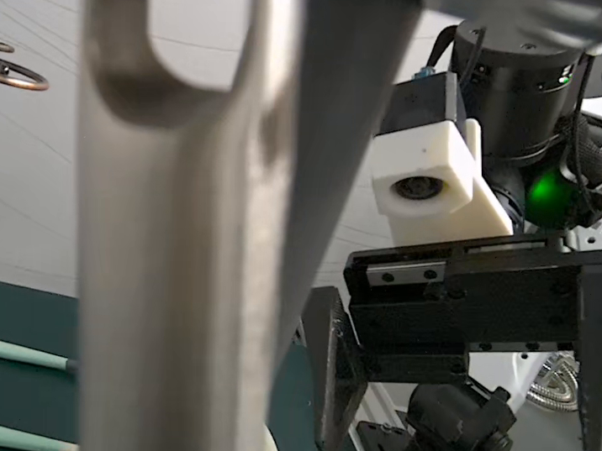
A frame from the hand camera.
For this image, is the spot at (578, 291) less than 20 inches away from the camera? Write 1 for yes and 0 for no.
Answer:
1
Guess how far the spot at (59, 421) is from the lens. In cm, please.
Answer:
50.4 centimetres
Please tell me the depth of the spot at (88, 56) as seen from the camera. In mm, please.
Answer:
47 millimetres
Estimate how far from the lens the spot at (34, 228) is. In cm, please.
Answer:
69.9 centimetres
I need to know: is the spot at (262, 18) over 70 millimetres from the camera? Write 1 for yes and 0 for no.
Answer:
0
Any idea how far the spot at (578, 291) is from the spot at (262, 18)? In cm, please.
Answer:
25.9 centimetres
